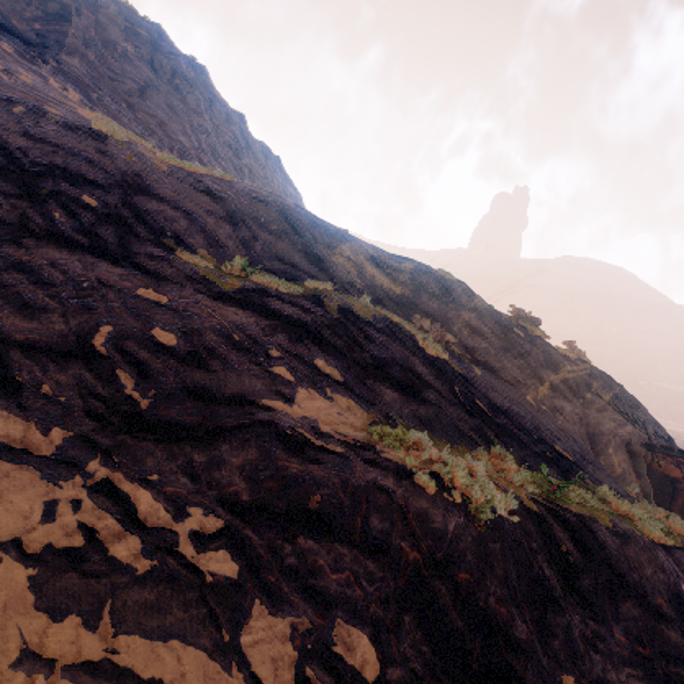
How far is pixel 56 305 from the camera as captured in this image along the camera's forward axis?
7191 millimetres

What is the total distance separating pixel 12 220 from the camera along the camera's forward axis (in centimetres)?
860

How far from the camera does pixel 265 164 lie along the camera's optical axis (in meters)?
42.2

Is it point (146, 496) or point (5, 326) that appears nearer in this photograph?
point (146, 496)

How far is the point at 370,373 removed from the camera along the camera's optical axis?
9133 mm

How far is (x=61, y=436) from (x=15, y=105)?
1189 centimetres

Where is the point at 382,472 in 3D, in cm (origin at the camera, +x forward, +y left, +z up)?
(589, -44, -142)

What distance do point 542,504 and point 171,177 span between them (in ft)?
37.0

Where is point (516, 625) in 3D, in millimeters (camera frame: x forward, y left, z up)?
(5580, -1770, -2870)

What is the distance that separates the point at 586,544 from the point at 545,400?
850 cm

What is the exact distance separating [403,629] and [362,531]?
89 centimetres

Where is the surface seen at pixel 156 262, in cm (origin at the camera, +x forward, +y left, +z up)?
(931, 336, 145)

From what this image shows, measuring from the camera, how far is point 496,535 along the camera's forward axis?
20.2 ft

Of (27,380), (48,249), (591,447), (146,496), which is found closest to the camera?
(146,496)

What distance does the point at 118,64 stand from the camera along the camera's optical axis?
89.8 feet

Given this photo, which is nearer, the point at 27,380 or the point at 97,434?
the point at 97,434

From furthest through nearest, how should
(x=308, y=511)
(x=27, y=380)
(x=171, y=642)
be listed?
(x=27, y=380) > (x=308, y=511) > (x=171, y=642)

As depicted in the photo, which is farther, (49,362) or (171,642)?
(49,362)

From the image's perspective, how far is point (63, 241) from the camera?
8622 millimetres

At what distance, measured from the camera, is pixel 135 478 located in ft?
16.6

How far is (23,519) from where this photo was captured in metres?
4.15

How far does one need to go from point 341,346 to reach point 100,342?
159 inches

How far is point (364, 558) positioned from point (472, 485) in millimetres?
1809
